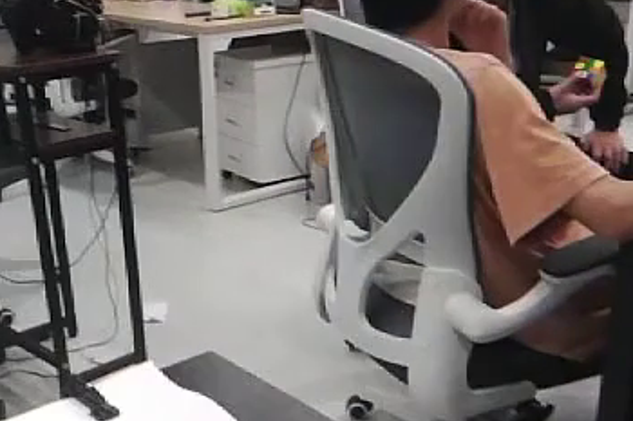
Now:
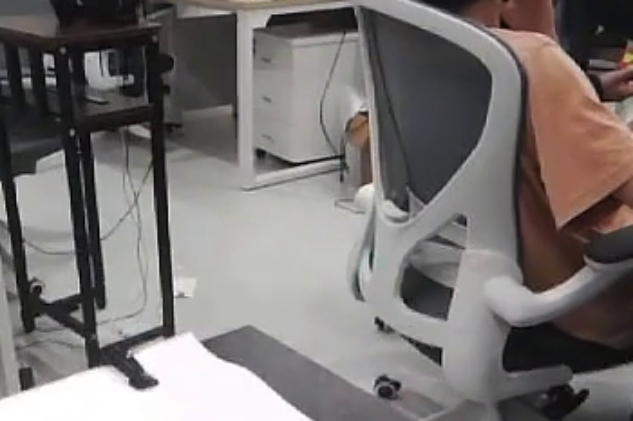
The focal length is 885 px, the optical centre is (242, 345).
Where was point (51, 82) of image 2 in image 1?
[12, 110]
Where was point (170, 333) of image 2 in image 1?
[142, 360]
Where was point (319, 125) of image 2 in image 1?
[283, 145]
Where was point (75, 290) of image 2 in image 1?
[45, 318]
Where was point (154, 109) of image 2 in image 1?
[116, 135]
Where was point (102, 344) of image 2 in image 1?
[74, 372]
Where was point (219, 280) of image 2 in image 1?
[189, 303]
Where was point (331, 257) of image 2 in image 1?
[299, 277]
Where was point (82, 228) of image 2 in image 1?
[49, 256]
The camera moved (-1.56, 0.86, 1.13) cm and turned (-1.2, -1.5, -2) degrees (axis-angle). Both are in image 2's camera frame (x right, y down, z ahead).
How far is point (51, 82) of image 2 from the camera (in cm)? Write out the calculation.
Match in image 1: (12, 110)
Lens distortion: small
With the camera's turn undone = (12, 110) rotated by (1.2, 1.5, 2) degrees = (44, 84)
Parallax in x = 44 - 51 = -7 px, too small to triangulate
Depth: about 223.2 cm
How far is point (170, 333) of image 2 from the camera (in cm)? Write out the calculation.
Match in image 1: (142, 360)
Lens distortion: small
With the camera's turn undone = (142, 360) rotated by (1.2, 1.5, 2) degrees = (165, 338)
Parallax in x = 165 - 170 = -5 px, too small to triangulate
Depth: about 243.2 cm
